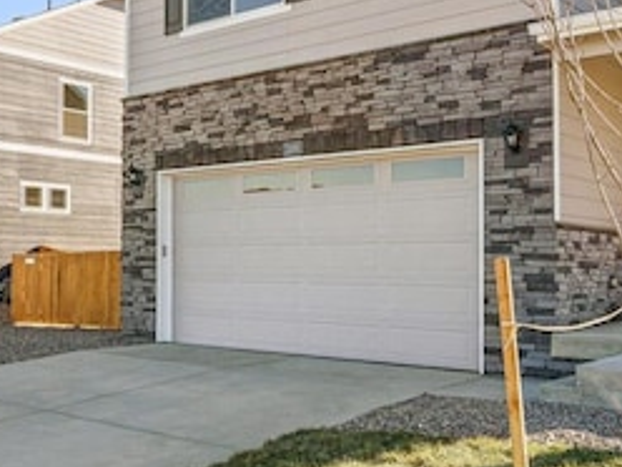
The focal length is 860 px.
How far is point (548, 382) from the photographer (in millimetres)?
7847

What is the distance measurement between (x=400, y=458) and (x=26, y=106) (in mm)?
17186

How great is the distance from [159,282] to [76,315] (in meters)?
2.92

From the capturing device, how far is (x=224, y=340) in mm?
11286

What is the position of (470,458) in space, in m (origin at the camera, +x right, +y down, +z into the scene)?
(0.96, 1.34, 5.35)

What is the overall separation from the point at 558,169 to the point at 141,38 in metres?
6.72

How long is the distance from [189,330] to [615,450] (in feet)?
23.7

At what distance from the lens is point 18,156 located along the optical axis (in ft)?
66.1

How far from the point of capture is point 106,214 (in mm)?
22197

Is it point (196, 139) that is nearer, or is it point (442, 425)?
point (442, 425)

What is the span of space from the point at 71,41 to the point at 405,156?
14.2 m

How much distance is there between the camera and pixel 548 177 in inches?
324

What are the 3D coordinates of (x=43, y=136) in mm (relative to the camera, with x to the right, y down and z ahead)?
(-6591, -2393, 20728)

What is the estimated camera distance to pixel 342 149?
385 inches

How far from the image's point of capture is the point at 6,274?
2012 centimetres

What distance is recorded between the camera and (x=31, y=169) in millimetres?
20461

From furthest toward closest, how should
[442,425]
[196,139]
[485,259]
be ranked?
[196,139], [485,259], [442,425]

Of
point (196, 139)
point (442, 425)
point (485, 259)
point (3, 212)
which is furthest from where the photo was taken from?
point (3, 212)

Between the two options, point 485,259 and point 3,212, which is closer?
point 485,259

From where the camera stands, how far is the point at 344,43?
9952 mm

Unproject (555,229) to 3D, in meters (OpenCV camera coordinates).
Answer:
(2.31, -0.05, 8.21)

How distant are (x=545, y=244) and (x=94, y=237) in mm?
15828
